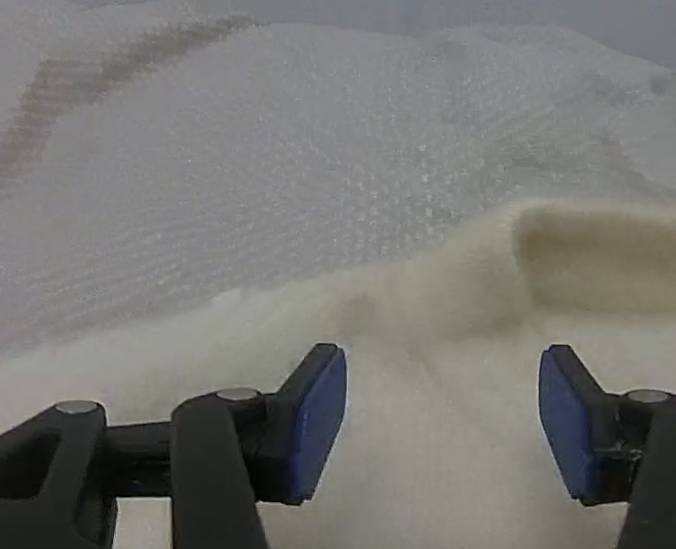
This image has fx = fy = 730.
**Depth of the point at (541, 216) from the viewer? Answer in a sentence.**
The depth is 22.9 centimeters.

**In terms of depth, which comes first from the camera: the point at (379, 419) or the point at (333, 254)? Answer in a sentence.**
I'd say the point at (379, 419).

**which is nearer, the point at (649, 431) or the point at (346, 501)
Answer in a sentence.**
That's the point at (649, 431).

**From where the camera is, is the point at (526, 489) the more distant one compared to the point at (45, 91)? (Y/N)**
N

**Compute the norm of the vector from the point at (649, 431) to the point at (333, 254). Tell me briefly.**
~19.1 centimeters

